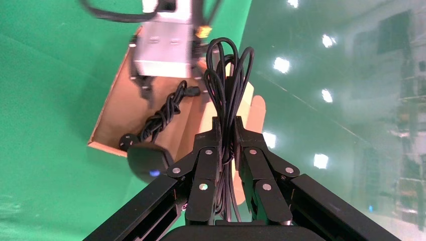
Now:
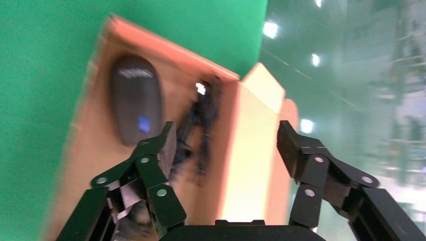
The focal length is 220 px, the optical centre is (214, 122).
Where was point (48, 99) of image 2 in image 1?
[97, 55]
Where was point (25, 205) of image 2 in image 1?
[78, 108]
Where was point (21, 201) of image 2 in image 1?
[76, 105]
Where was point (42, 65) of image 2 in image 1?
[96, 37]
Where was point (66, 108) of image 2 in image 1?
[105, 62]
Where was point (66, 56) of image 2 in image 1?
[109, 34]
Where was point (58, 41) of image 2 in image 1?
[105, 26]
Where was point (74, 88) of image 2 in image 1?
[110, 52]
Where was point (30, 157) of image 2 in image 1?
[84, 83]
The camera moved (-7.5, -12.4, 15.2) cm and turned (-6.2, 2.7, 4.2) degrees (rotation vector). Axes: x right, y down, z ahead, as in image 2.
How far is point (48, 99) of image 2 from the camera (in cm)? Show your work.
Same point in image 1: (97, 55)
Lens distortion: small
Corrected for the turn = (97, 55) rotated by (6.2, -2.7, -4.2) degrees = (73, 36)
Disparity in y = 36 - 99 = -63 px
Pixels from centre = 36 - 122 = -86 px
Depth = (focal length * move down - pixels from centre * move ahead) / disparity = (220 * (-12.4) - (-86) * 15.2) / (-63) = (-2728 - (-1307.2)) / (-63) = -1420.8 / (-63) = 22.6 cm
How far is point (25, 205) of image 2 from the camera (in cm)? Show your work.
Same point in image 1: (78, 108)
Lens distortion: small
Corrected for the turn = (78, 108) rotated by (6.2, -2.7, -4.2) degrees = (60, 94)
Disparity in y = 94 - 205 = -111 px
Pixels from centre = 94 - 122 = -28 px
Depth = (focal length * move down - pixels from centre * move ahead) / disparity = (220 * (-12.4) - (-28) * 15.2) / (-111) = (-2728 - (-425.6)) / (-111) = -2302.4 / (-111) = 20.7 cm
